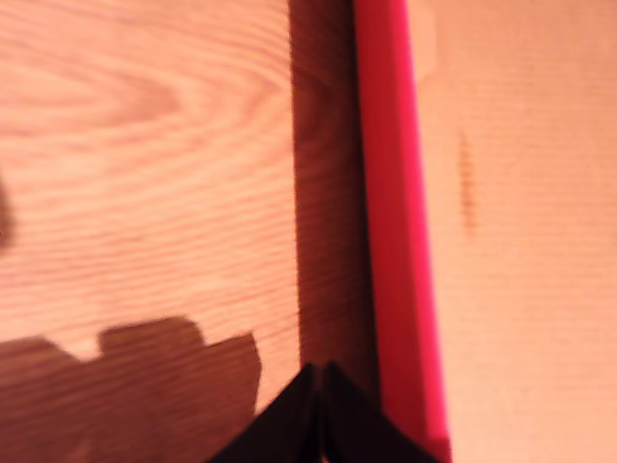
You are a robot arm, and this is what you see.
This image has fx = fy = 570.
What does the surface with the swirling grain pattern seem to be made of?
It seems to be made of wood or a wood-look material.

Pixel (149, 336) and the wooden table near (90, 135): distance? A rough figure will do. Don't use digits.
five centimetres

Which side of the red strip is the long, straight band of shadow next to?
The long band of shadow is next to the left side of the red strip.

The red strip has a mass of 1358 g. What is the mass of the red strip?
1358 g

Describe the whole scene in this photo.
A blurry close-up shows a wood-grain surface on the left and a plain tan surface on the right, with a bright red strip running between them. Dark shadows fall across the wood-grain surface, and a dark pointed shape that looks like part of the gripper shows at the bottom edge.

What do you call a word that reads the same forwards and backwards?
A palindrome

